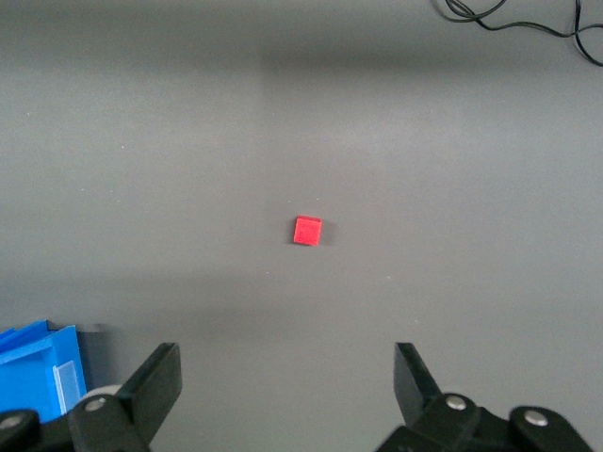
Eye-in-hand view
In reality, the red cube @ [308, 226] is 4 cm wide.
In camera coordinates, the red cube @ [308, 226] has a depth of 55 cm.
